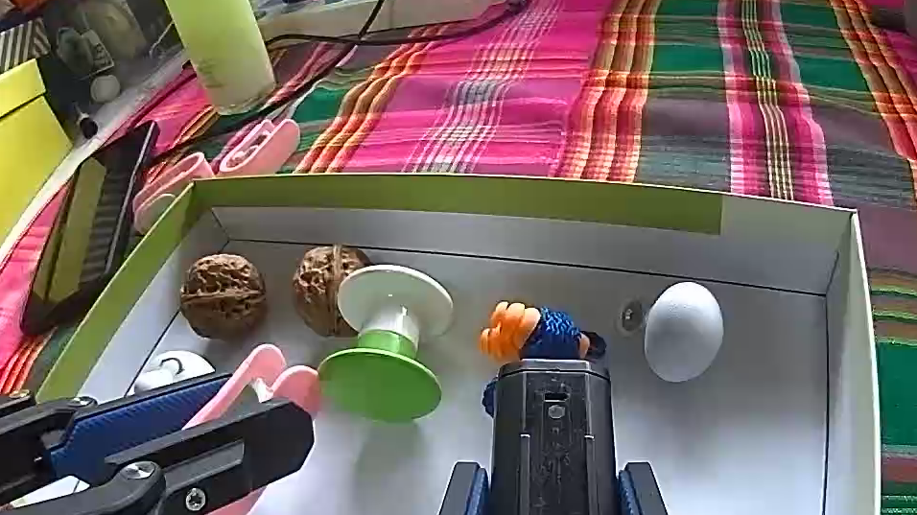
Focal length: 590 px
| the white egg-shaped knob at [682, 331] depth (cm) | 14 |
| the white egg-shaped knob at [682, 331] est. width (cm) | 2 |
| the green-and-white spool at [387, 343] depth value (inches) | 6 |
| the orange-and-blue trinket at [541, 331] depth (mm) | 151 |
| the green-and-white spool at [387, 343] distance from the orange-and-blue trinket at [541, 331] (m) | 0.04 |
